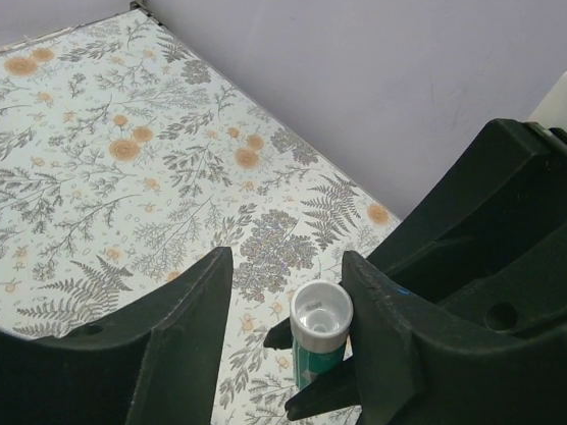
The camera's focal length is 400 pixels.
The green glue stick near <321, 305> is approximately 1.6 cm in width.
